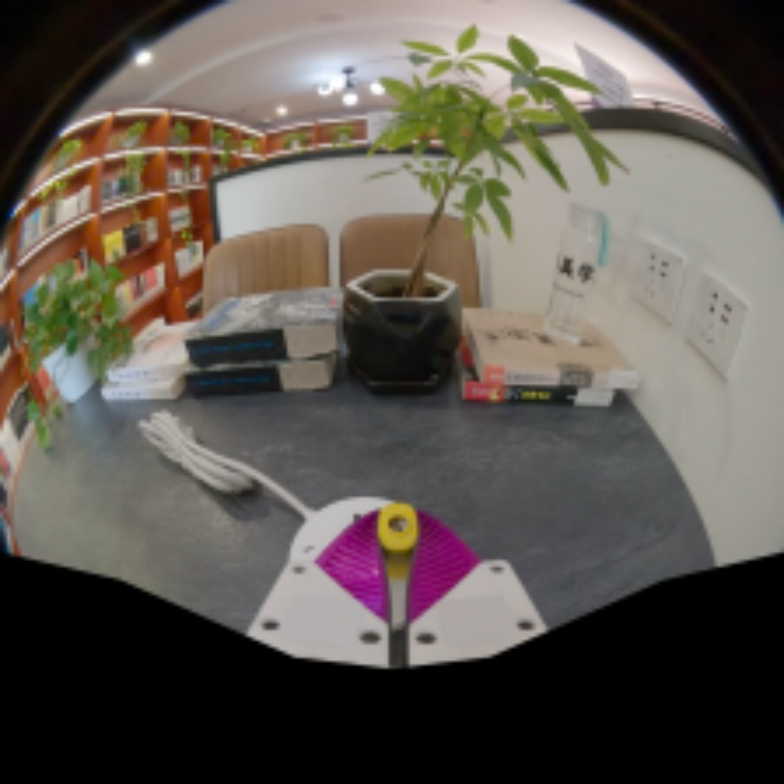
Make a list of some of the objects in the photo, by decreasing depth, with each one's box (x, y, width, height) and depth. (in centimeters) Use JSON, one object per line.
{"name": "potted green plant", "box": [329, 126, 25, 21], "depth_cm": 321.0}
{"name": "potted green plant", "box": [284, 130, 28, 24], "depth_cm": 319.5}
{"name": "brown chair", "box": [340, 214, 140, 94], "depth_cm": 80.4}
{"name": "brown chair", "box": [203, 224, 126, 88], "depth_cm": 77.2}
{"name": "thick book", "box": [108, 318, 84, 67], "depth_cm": 37.8}
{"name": "thick book", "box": [186, 354, 150, 42], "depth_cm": 35.5}
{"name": "thick book", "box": [102, 374, 84, 25], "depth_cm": 35.3}
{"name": "thick book", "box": [462, 308, 178, 80], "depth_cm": 34.9}
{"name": "thick book", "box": [458, 340, 158, 66], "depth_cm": 33.8}
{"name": "thick book", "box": [186, 287, 157, 81], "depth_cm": 33.0}
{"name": "clear glass bottle", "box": [546, 203, 60, 140], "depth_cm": 28.8}
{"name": "white coiled cable", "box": [140, 413, 172, 105], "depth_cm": 25.1}

